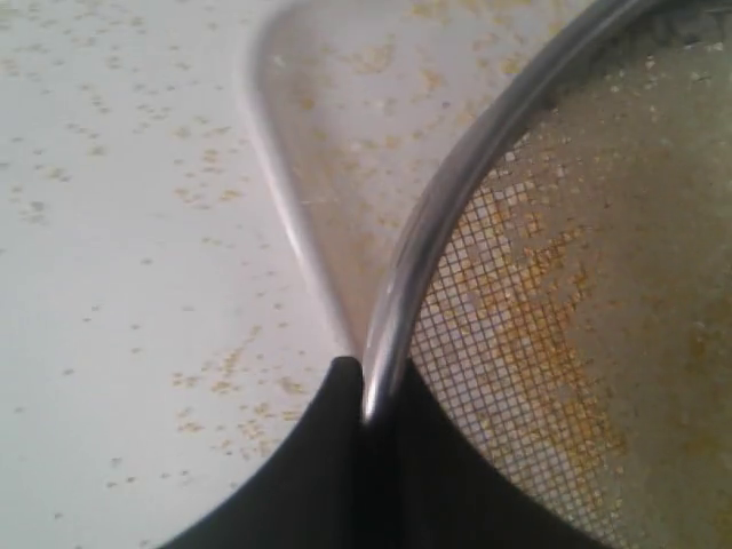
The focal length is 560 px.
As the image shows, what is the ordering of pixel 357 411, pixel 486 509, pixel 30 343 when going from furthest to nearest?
pixel 30 343 > pixel 357 411 > pixel 486 509

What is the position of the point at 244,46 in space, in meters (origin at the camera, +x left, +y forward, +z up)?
(0.043, 0.202, 0.072)

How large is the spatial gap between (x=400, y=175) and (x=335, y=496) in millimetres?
149

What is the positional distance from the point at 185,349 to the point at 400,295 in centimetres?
12.5

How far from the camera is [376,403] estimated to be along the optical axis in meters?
0.096

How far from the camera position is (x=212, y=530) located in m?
0.062

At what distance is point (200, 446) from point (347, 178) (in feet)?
0.356

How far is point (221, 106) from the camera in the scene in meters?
0.204

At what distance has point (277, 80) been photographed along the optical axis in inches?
7.97

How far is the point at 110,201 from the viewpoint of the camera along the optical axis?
19.9 centimetres

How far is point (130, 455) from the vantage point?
19.8 cm

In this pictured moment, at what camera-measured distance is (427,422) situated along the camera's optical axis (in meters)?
0.088

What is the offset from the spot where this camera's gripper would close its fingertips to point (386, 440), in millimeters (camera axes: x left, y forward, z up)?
(-2, -25, 0)

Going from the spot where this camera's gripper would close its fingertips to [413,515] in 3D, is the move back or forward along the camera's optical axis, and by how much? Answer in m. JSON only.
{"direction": "back", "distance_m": 0.054}

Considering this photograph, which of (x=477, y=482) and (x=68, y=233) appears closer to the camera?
(x=477, y=482)

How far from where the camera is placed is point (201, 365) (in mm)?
201

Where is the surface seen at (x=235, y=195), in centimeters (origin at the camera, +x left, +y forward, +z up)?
(4.7, 20.4, 2.0)

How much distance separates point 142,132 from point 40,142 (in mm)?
34

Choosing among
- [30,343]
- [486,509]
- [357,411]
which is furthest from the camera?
[30,343]

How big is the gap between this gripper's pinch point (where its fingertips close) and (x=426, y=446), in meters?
0.039

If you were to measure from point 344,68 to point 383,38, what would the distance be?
18 mm

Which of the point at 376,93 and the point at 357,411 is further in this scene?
the point at 376,93

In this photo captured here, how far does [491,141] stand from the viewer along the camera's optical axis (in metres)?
0.103

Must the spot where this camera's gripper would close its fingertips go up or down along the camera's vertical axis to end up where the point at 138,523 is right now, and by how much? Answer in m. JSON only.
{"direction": "down", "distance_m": 0.063}

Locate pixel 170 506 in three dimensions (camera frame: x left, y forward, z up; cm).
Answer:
(6.8, 19.9, -9.0)

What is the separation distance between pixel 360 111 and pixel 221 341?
0.097m
